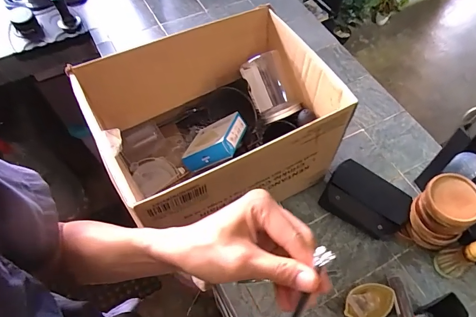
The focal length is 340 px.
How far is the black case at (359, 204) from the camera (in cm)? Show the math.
Edge pixels: (329, 179), (405, 224)
True size ≈ 19.1 cm
Size in pixels = sqrt((405 - 329)^2 + (224 - 179)^2) = 88 px
Distance from the camera = focal length * true size / size in pixels = 340 * 19.1 / 88 = 73.8 cm
